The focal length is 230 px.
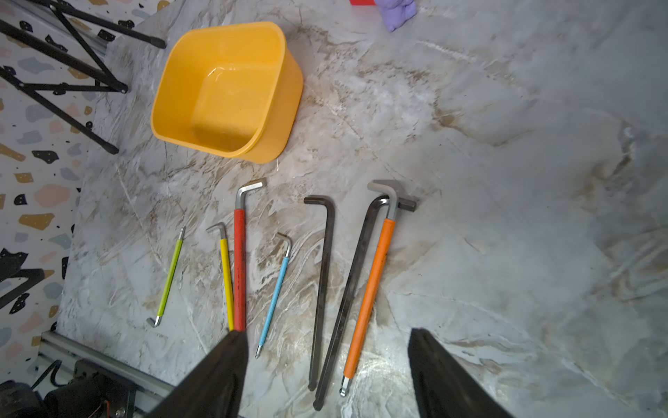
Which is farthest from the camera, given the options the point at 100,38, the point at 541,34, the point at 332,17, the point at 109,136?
the point at 100,38

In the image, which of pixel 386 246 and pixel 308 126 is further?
pixel 308 126

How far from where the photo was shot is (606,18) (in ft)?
0.653

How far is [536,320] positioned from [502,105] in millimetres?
179

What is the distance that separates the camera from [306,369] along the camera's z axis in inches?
10.65

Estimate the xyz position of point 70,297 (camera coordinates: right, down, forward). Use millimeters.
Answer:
(-598, 193, 540)

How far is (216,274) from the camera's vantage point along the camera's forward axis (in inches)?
13.90

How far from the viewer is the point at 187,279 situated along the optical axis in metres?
0.378

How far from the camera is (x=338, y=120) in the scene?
0.298 meters

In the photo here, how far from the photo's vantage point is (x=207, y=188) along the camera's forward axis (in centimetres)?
38.9

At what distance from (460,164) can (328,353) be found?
22.9 centimetres

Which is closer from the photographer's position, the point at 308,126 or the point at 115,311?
the point at 308,126

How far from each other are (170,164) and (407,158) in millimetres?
430

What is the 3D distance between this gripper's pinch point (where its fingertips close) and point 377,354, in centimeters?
17.7

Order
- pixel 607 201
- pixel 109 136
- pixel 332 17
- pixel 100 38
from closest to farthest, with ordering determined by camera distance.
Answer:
pixel 607 201 → pixel 332 17 → pixel 109 136 → pixel 100 38

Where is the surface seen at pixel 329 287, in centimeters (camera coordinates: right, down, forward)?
(0.1, 8.7, 27.3)

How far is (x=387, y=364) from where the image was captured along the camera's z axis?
0.235 meters

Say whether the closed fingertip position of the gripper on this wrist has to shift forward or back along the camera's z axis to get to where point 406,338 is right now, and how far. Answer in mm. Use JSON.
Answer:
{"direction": "forward", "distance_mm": 136}

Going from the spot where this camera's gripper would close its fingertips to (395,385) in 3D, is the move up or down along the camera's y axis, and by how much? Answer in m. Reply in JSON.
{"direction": "down", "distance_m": 0.111}

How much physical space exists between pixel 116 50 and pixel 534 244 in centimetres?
95.7

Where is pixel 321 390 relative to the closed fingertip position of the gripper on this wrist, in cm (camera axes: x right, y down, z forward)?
(-0.9, 13.3, 15.8)

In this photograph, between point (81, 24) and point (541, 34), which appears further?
point (81, 24)

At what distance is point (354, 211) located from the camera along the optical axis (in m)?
0.273

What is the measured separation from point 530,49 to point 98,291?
783 millimetres

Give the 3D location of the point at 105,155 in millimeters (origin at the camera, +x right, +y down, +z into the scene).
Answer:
(-538, -117, 564)

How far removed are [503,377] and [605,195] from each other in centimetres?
15.9

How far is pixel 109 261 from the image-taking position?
1.600ft
